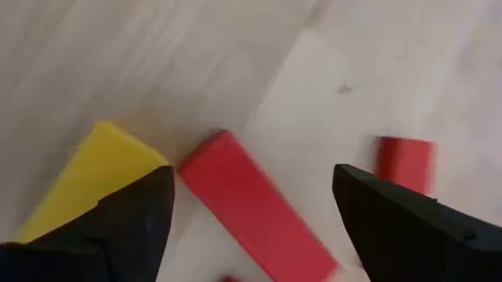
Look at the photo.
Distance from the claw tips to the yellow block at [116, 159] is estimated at 48 mm.
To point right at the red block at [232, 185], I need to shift 6 mm to the left and 19 mm down.
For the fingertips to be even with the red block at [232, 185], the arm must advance 24 mm.
